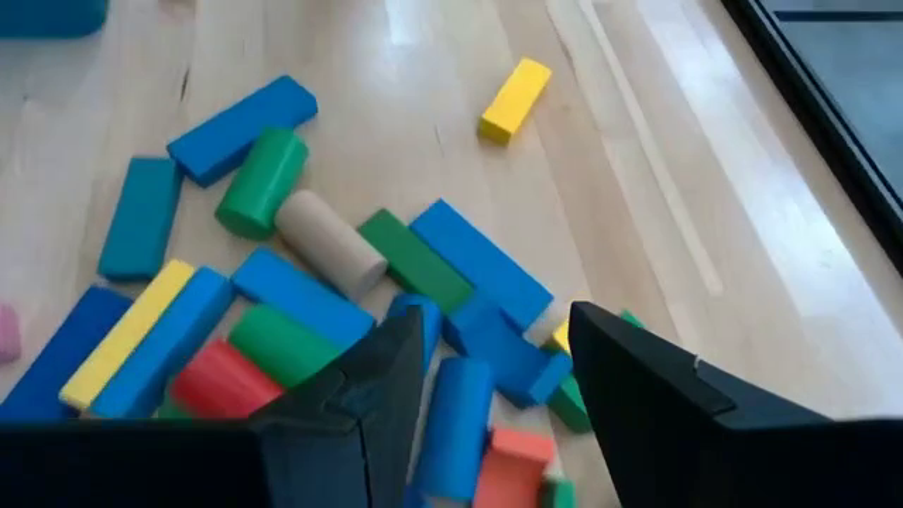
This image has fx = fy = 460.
From which side should air be blown at the yellow bar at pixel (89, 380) to move it away from the photo's middle, left or right?
=> right
Scanning upward from the bottom edge of the image, which of the yellow bar or the long blue block at pixel (490, 270) do you hit first?
=> the yellow bar
Which half of the photo could be discarded by mistake without losing the yellow bar, left or right?
=> right
Suppose the wrist-camera picture is spun 180 degrees. Of the long blue block at pixel (490, 270) or the yellow bar, which ends up closer to the image's bottom?
=> the long blue block
